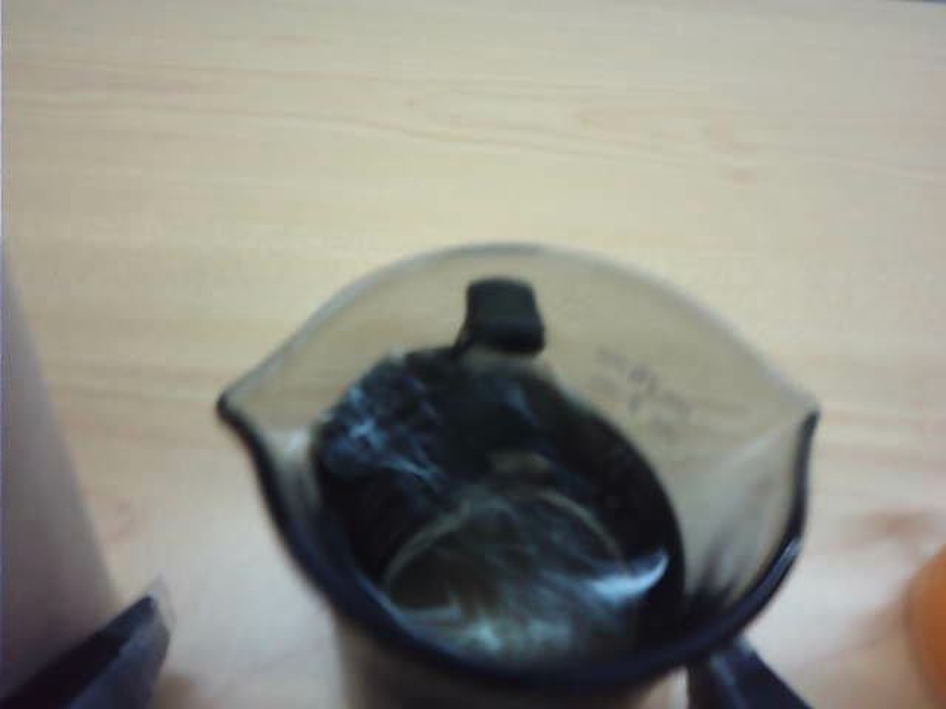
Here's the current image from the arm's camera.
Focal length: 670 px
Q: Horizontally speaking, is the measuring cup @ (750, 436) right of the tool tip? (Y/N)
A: Y.
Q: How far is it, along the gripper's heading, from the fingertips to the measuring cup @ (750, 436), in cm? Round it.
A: 6 cm.
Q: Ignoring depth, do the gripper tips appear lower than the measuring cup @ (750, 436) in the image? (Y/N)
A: Y.
